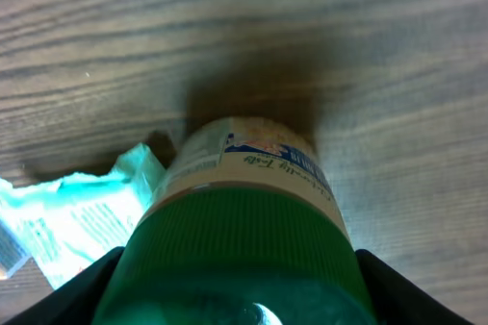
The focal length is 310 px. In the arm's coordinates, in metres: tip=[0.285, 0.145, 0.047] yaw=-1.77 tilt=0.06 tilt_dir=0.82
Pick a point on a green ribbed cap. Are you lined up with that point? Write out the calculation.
Green ribbed cap: pixel (225, 229)
Spot straight below the gripper: (252, 179)
Gap right in the image ≈ -0.004 m
Gap up in the image ≈ 0.024 m (measured parallel to the ground, though from here the point appears below the landing spot)
Image right, in the arm's axes = (cos(yaw), sin(yaw)) = (cos(-1.77), sin(-1.77)) = (-0.198, -0.980)
Image up, in the arm's axes = (-sin(yaw), cos(yaw)) = (0.980, -0.198)
Move = gap right × image right + gap up × image up = -0.004 × (-0.198, -0.980) + 0.024 × (0.980, -0.198) = (0.024, -0.001) m
Target = tip + move = (0.285, 0.145) + (0.024, -0.001) = (0.309, 0.144) m
Length of the move = √(0.024² + (-0.001)²) = 0.024 m
Lined up (within 0.02 m)? 0.024 ≥ 0.02, so no
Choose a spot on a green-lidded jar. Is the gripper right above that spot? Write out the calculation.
Green-lidded jar: pixel (239, 258)
Spot straight below the gripper: (252, 179)
Gap right in the image ≈ 0.001 m
Gap up in the image ≈ 0.023 m (measured parallel to the ground, though from here the point appears below the landing spot)
Image right, in the arm's axes = (cos(yaw), sin(yaw)) = (cos(-1.77), sin(-1.77)) = (-0.198, -0.980)
Image up, in the arm's axes = (-sin(yaw), cos(yaw)) = (0.980, -0.198)
Move = gap right × image right + gap up × image up = 0.001 × (-0.198, -0.980) + 0.023 × (0.980, -0.198) = (0.022, -0.006) m
Target = tip + move = (0.285, 0.145) + (0.022, -0.006) = (0.307, 0.139) m
Length of the move = √(0.022² + (-0.006)²) = 0.023 m
Lined up (within 0.02 m)? 0.023 ≥ 0.02, so no
